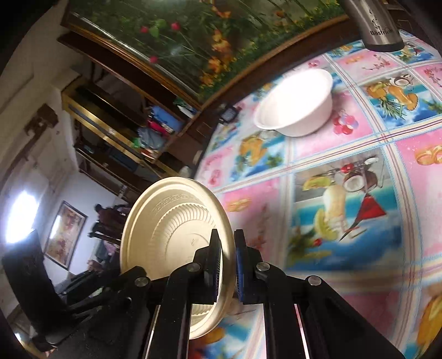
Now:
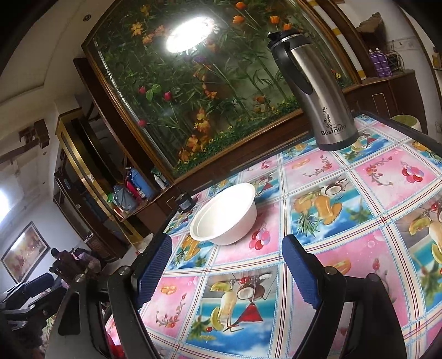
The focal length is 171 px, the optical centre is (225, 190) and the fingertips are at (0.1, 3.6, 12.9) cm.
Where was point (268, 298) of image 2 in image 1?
[384, 185]
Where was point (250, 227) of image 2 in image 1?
[328, 113]
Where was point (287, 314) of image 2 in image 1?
[410, 202]
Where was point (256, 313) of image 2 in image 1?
[376, 206]
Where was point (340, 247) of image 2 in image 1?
[432, 131]
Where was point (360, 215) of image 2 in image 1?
[436, 107]
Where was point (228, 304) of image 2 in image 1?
[336, 202]
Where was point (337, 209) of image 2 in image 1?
[414, 98]
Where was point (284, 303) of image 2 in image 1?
[404, 189]
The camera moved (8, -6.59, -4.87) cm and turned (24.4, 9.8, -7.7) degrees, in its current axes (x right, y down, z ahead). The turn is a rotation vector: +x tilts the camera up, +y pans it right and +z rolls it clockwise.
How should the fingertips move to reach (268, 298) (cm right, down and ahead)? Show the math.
In image 1: (384, 185)
Lens distortion: too large to triangulate
Estimated depth ≈ 17.3 cm
Right of the camera ≈ 5.2 cm
Down from the camera ≈ 13.3 cm
Offset = (right, down, depth) - fingertips = (5.2, 13.3, 17.3) - (0.1, 3.6, 12.9) = (5.1, 9.7, 4.4) cm
Would closing now pinch that exact spot? no
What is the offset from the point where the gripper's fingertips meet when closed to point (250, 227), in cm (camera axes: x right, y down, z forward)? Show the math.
In image 1: (328, 113)
Lens distortion: too large to triangulate
Estimated depth ≈ 29.5 cm
Right of the camera ≈ 4.3 cm
Down from the camera ≈ 6.6 cm
Offset = (right, down, depth) - fingertips = (4.3, 6.6, 29.5) - (0.1, 3.6, 12.9) = (4.2, 3.0, 16.6) cm
Would closing now pinch that exact spot? no
